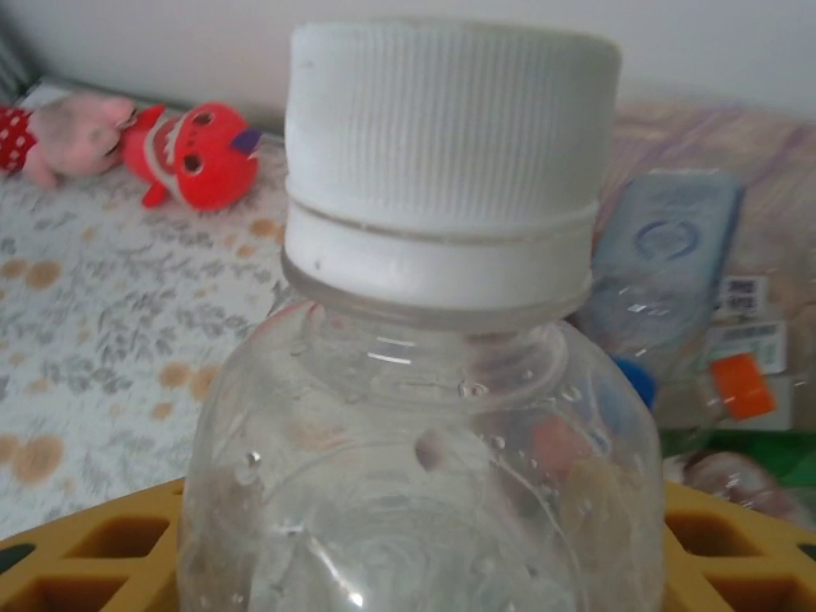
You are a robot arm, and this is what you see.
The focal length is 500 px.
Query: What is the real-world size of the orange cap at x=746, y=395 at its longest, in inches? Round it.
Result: 1
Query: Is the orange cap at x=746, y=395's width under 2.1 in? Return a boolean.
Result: true
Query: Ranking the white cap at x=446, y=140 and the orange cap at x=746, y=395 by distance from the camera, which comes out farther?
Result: orange cap
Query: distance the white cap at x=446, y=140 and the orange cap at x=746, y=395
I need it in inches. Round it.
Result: 10
